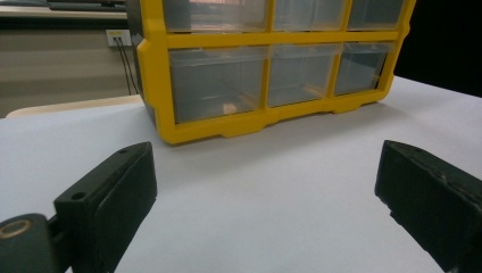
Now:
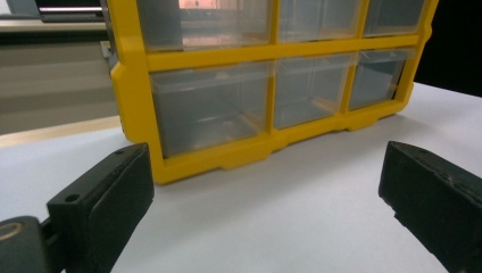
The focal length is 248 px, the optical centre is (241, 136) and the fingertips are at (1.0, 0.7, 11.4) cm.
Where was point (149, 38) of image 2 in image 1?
[169, 21]
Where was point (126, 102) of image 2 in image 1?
[149, 72]
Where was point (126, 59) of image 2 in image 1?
[151, 37]
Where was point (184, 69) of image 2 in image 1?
[195, 49]
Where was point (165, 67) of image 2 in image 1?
[180, 46]
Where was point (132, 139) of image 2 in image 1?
[151, 103]
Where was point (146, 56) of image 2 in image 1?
[166, 35]
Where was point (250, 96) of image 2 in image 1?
[249, 78]
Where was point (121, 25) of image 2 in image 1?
[148, 9]
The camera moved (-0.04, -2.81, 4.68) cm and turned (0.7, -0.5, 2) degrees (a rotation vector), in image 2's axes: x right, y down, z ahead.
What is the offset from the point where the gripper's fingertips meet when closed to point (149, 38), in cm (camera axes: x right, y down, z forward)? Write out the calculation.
Same point in image 1: (169, 21)
Lens distortion: small
Corrected for the turn = (169, 21) rotated by (-0.7, 0.5, -2) degrees = (168, 27)
Shift in x = 168 - 149 = 19 px
Pixels from centre = 168 - 241 = -73 px
Depth = (focal length × move right - pixels from centre × move ahead) / shift = (248 × (-0.04) - (-73) × 4.68) / 19 = (-9.92 - (-341.64)) / 19 = 331.72 / 19 = 17.5 cm
Right of the camera = (x - centre x) × depth / focal length = (149 - 241) × 17.5 / 248 = -6.5 cm
Down from the camera = (y - centre y) × depth / focal length = (38 - 136) × 17.5 / 248 = -6.9 cm
From the fingertips = (right, down, depth) - fingertips = (-6.5, -6.9, 17.5) - (1.0, 0.7, 11.4) = (-7.5, -7.6, 6.1) cm
Is that point where the fingertips would close? no
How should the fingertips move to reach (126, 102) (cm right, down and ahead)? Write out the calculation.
Same point in image 1: (149, 72)
Lens distortion: small
Corrected for the turn = (149, 72) rotated by (-0.7, 0.5, -2) degrees = (150, 79)
Shift in x = 150 - 126 = 24 px
Pixels from centre = 150 - 241 = -91 px
Depth = (focal length × move right - pixels from centre × move ahead) / shift = (248 × (-0.04) - (-91) × 4.68) / 24 = (-9.92 - (-425.88)) / 24 = 415.96 / 24 = 17.3 cm
Right of the camera = (x - centre x) × depth / focal length = (126 - 241) × 17.3 / 248 = -8.0 cm
Down from the camera = (y - centre y) × depth / focal length = (102 - 136) × 17.3 / 248 = -2.4 cm
From the fingertips = (right, down, depth) - fingertips = (-8.0, -2.4, 17.3) - (1.0, 0.7, 11.4) = (-9.0, -3.1, 5.9) cm
Is that point where the fingertips would close? no
